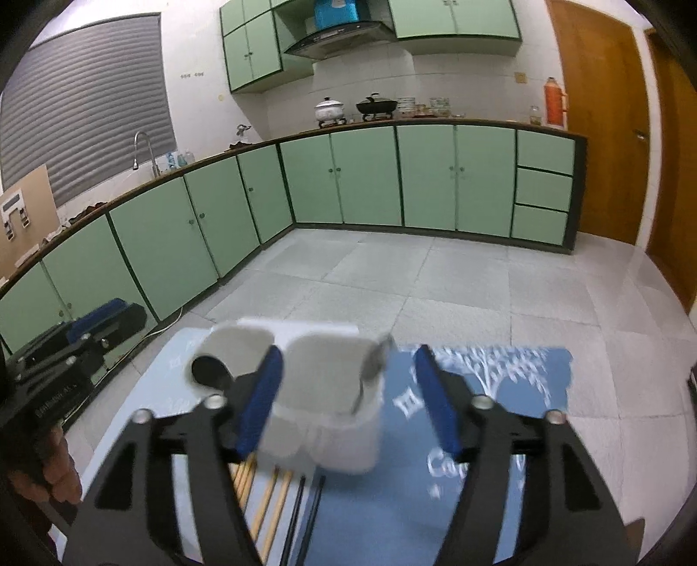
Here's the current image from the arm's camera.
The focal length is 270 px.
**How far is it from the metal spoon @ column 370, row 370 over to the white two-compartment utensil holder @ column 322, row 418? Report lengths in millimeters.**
43

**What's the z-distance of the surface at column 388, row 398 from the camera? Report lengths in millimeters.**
265

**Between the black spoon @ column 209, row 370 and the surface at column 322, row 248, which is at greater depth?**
surface at column 322, row 248

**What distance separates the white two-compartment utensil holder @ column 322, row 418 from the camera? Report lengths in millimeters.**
138

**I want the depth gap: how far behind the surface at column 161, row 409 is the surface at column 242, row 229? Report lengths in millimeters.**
1408

